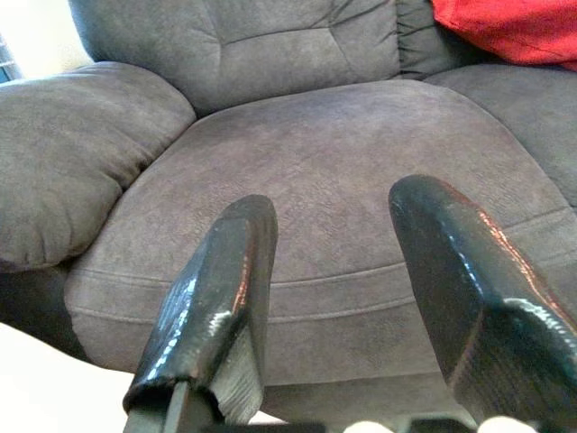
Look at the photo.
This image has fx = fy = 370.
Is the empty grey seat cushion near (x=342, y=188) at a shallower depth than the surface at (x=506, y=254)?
No.
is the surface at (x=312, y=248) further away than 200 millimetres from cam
Yes.
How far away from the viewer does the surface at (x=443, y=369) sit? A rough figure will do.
8 centimetres.
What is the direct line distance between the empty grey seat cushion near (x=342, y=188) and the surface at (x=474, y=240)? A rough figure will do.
30 centimetres.
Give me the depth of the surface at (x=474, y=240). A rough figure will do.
6 centimetres.
